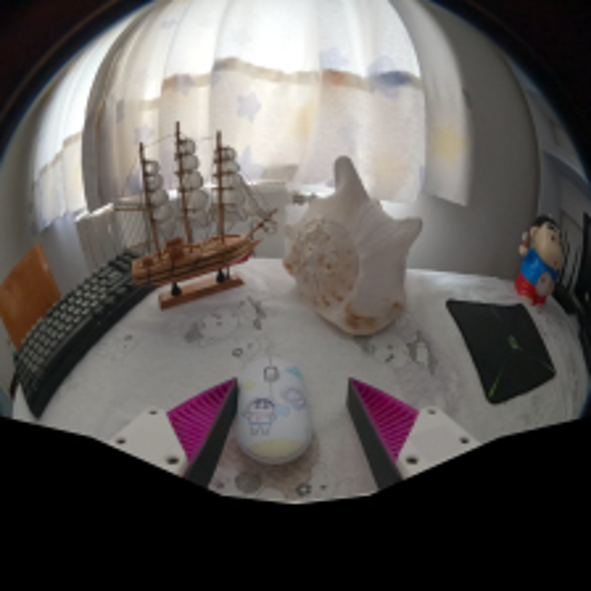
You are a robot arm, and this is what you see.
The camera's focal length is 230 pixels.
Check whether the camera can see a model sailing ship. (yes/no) Yes
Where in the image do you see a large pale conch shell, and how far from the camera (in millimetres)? [352, 254], 248 millimetres
